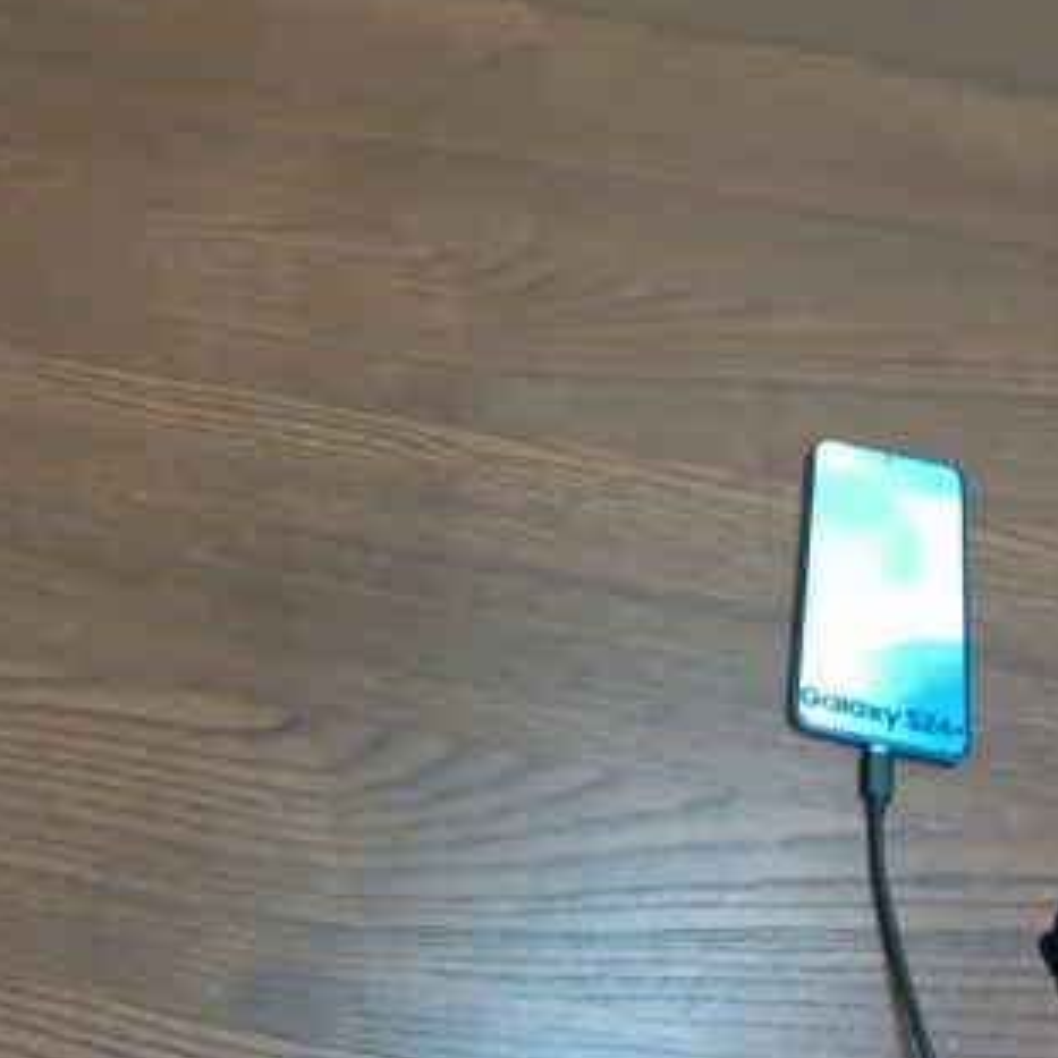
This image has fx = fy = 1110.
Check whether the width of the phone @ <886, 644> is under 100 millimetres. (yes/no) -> Yes
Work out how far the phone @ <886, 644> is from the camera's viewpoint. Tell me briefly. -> About 485 millimetres from the camera.
